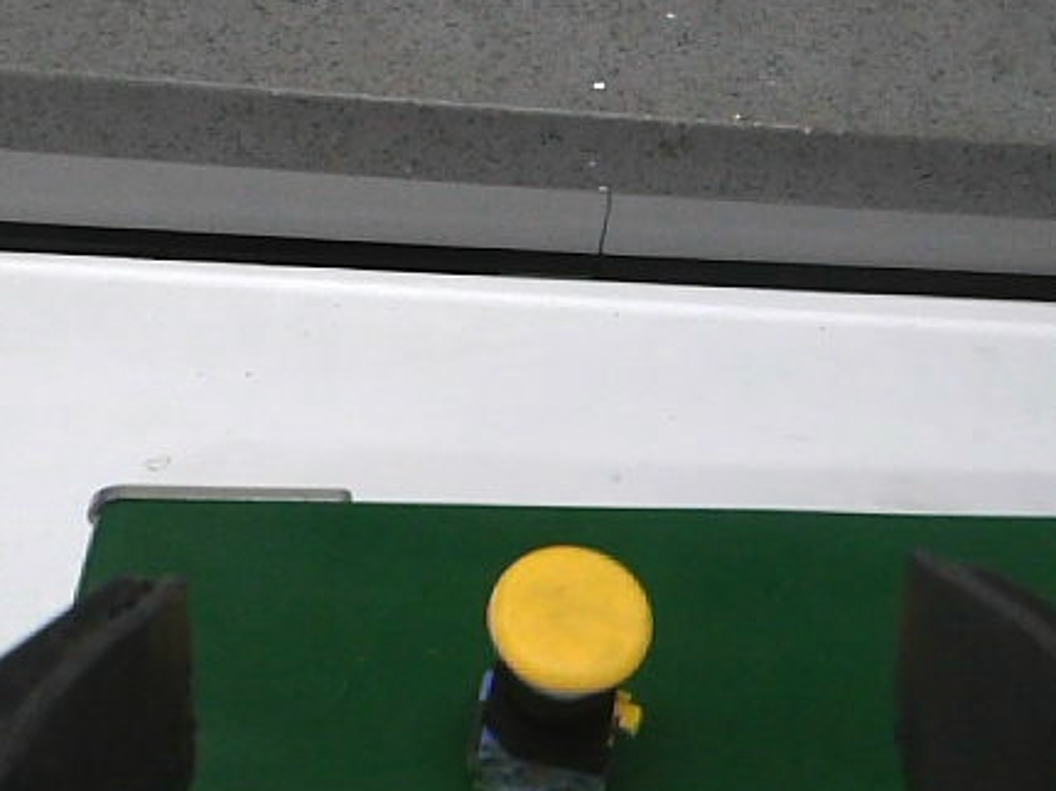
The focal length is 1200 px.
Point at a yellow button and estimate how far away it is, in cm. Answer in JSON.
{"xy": [570, 622], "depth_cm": 26.0}
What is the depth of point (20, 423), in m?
0.47
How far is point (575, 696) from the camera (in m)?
0.26
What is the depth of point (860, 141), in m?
0.50
